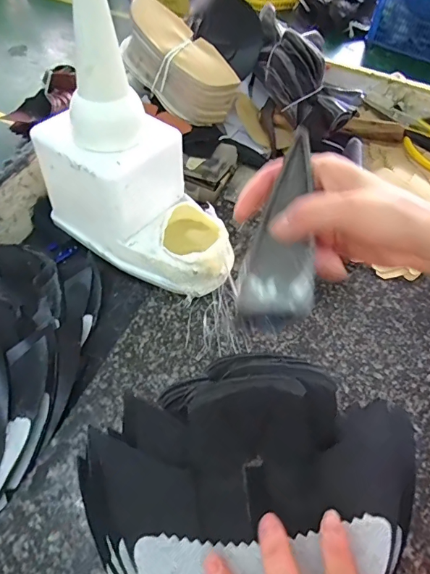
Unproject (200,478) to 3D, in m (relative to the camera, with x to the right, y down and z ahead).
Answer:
(-0.010, 0.127, 0.287)

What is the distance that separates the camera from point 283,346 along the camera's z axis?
0.42 metres

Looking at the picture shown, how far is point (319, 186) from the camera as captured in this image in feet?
0.92

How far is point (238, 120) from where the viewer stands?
578 millimetres

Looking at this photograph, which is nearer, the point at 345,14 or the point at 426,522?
the point at 426,522

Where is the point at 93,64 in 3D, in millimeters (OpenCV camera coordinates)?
(-98, -179, 342)

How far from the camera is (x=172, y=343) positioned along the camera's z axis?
423mm

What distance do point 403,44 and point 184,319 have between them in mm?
2127

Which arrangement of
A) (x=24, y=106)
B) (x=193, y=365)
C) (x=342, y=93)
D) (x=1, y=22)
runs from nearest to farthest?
(x=193, y=365) < (x=342, y=93) < (x=24, y=106) < (x=1, y=22)

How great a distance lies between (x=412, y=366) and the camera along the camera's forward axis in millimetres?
413

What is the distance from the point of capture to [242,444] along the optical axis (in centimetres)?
29.2

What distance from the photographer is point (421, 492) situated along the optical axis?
0.35 m

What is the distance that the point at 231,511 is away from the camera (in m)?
0.28

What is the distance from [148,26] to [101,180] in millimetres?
243

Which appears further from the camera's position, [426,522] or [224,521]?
[426,522]

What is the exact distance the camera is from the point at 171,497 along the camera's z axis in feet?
0.93

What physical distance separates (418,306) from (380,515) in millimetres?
251

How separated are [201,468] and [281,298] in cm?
12.5

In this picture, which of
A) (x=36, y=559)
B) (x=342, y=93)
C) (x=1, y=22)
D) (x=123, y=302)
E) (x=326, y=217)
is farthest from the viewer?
(x=1, y=22)

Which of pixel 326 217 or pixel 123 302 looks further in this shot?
pixel 123 302

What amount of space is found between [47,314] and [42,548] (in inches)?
8.11

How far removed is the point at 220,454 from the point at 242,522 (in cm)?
4.2

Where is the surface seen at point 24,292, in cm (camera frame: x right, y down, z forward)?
(-19.9, 0.6, 45.3)
